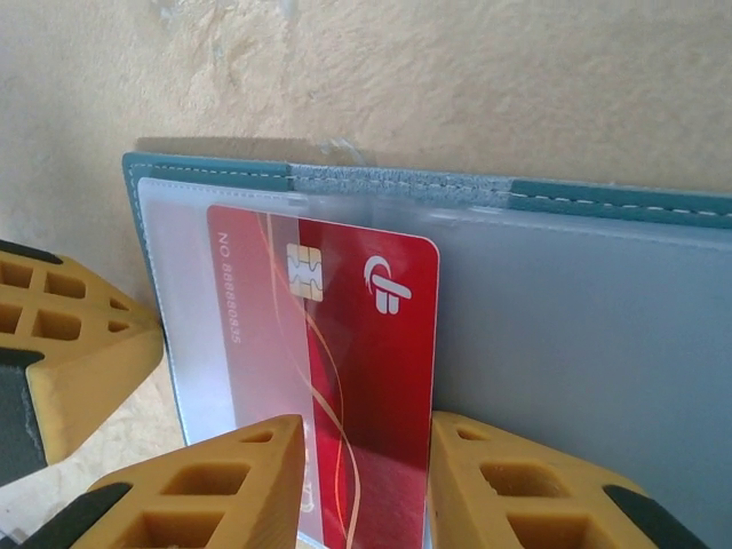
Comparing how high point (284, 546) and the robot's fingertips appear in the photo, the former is lower.
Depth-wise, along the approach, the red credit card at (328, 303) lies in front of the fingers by 0.7 cm.
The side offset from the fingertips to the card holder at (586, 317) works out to 3.6 cm to the right.
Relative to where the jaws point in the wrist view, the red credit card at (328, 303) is 2.8 cm up.
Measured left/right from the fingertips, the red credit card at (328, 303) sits 0.7 cm to the left.
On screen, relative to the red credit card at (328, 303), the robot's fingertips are lower.
